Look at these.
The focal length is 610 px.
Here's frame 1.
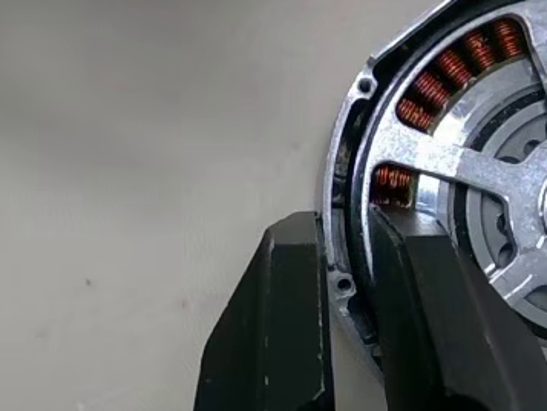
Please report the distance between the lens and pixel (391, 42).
Approx. 0.115m
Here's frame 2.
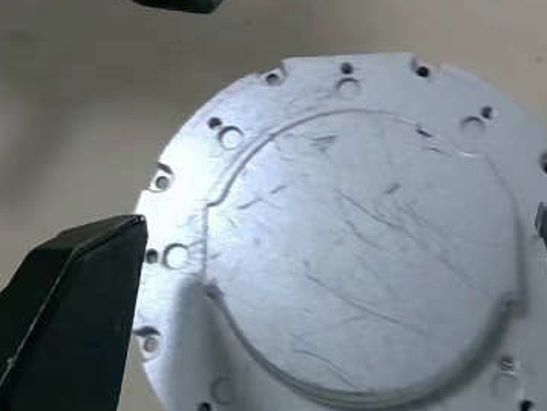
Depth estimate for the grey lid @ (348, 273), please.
Approx. 0.106m
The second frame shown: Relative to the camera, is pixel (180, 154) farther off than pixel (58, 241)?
Yep
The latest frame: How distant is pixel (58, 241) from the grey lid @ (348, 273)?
Approx. 0.048m
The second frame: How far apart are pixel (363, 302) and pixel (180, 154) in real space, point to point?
Approx. 0.044m
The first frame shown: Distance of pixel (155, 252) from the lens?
Approx. 0.127m
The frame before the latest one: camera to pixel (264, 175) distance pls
Approx. 0.131m
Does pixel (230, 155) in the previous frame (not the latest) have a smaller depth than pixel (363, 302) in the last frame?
Nope
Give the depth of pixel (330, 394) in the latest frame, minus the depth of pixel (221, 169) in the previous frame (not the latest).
-0.028m
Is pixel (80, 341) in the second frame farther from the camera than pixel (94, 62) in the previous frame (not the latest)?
Nope
